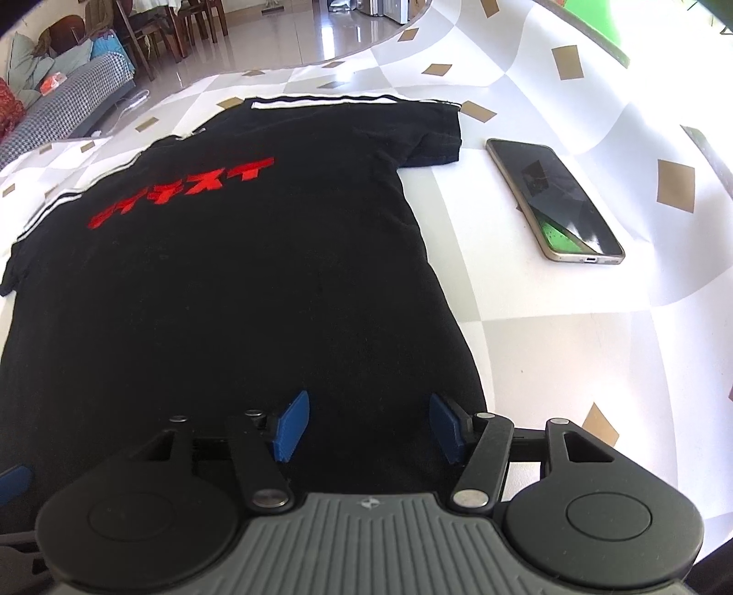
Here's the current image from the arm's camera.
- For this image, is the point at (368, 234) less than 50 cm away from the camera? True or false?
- True
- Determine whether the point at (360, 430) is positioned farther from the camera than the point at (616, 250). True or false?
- False
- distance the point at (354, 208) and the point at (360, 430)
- ~15.6 cm
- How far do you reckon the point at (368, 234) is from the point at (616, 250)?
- ~19.2 cm
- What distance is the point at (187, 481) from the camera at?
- ~5.6 cm
